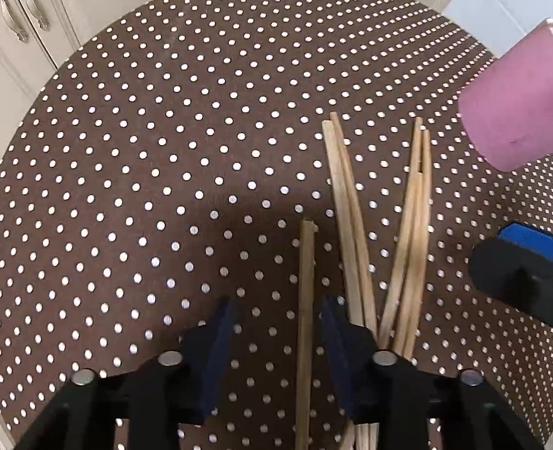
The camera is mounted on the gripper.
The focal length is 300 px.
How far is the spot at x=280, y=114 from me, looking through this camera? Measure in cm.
15.4 centimeters from the camera.

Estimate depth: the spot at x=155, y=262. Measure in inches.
Roughly 5.0 inches.

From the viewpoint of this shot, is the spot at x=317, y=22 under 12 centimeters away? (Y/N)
N

